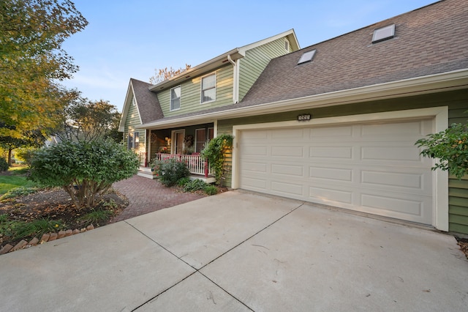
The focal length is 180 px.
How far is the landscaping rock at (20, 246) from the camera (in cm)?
267.6
